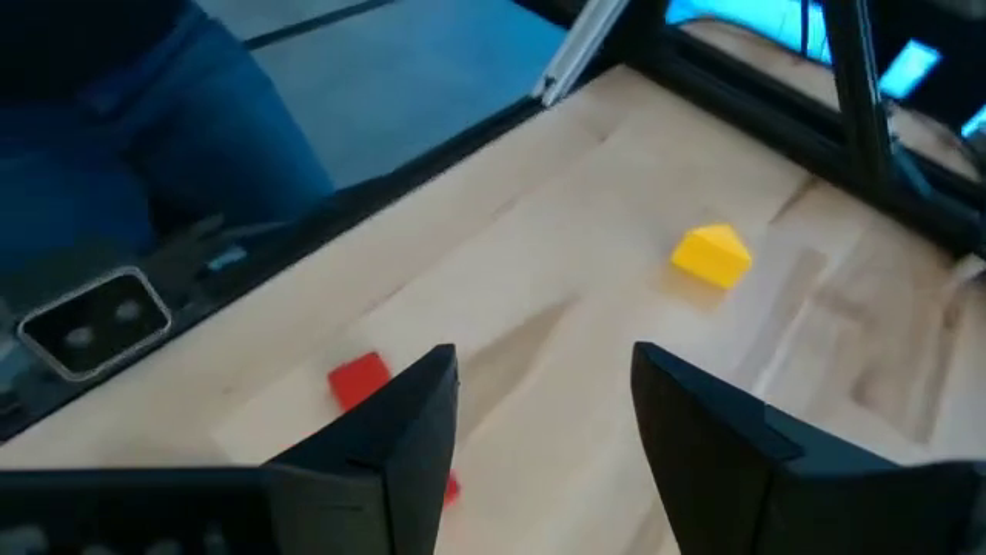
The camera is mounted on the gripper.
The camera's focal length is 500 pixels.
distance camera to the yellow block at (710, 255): 29.8 centimeters
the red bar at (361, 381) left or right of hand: Left
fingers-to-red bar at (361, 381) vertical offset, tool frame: Down: 7.0 centimeters
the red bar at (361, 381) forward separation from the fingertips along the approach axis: 10.5 centimeters
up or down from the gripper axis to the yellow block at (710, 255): Down
